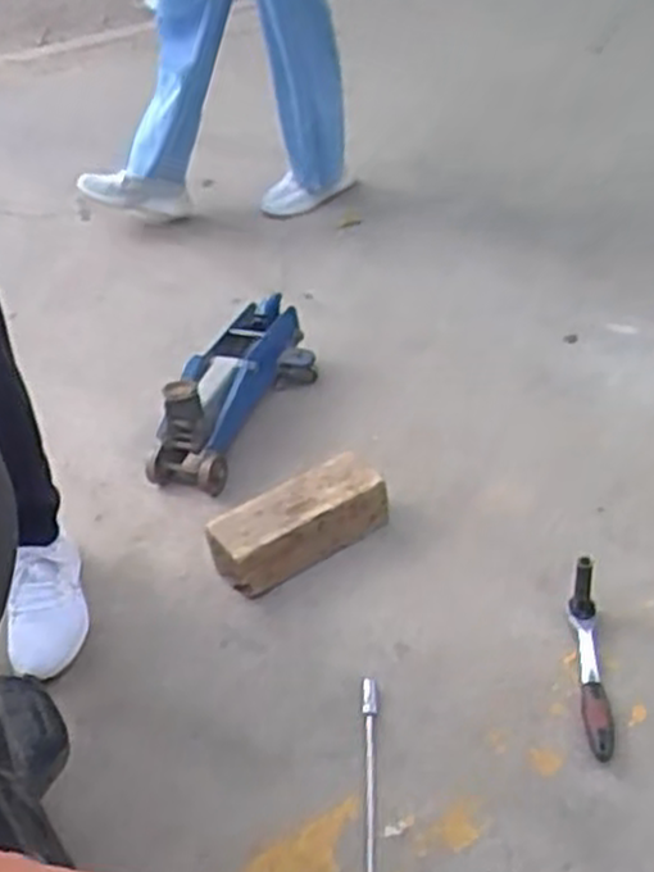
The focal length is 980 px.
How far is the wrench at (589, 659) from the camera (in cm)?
118.8
